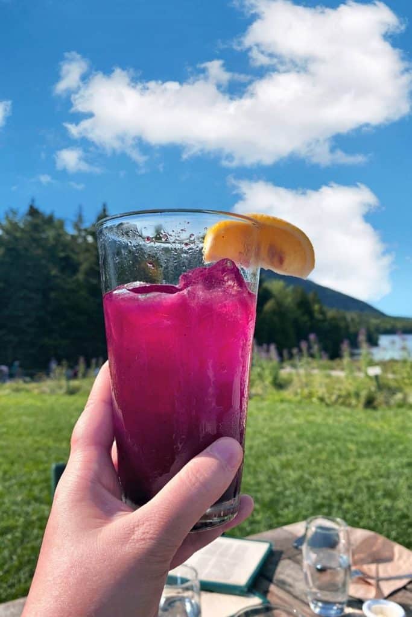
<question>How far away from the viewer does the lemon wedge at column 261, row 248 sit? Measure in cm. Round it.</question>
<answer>~47 cm.</answer>
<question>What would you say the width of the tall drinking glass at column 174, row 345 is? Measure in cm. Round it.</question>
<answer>~7 cm.</answer>
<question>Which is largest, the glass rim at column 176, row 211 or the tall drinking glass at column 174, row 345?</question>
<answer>The tall drinking glass.</answer>
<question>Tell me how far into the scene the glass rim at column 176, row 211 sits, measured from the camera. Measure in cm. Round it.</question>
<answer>~42 cm.</answer>
